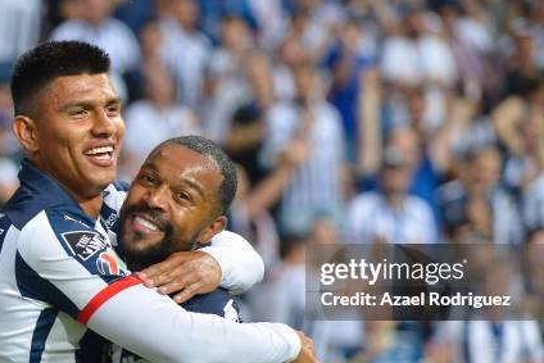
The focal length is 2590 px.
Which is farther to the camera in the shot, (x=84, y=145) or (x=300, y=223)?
(x=300, y=223)

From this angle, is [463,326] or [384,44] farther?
[384,44]

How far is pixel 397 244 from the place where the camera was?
46.3 feet

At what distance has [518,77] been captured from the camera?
2047cm

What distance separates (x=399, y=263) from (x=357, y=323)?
75.0 inches

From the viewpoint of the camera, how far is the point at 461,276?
1171 cm

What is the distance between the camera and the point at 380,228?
15580 millimetres

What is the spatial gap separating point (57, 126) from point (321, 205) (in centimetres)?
1083

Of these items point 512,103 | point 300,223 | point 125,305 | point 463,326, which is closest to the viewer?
point 125,305

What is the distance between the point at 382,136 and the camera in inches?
730

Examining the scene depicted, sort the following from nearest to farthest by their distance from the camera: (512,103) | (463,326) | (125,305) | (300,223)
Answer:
1. (125,305)
2. (463,326)
3. (300,223)
4. (512,103)

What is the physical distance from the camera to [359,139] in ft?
60.9

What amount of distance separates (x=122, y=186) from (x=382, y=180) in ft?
30.1

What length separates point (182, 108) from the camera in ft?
54.8

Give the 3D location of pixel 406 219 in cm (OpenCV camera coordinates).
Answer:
(82, 24, 1588)

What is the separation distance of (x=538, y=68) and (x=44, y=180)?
1514cm

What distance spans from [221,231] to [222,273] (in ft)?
1.19

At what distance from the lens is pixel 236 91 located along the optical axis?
57.3 feet

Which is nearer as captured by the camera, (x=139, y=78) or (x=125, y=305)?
(x=125, y=305)

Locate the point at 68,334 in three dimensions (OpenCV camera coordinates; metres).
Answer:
(-0.45, 0.34, 5.77)

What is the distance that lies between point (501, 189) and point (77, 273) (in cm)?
1185

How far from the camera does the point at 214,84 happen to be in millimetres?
17734

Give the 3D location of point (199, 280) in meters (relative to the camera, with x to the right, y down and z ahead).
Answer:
(-0.16, 0.22, 5.81)
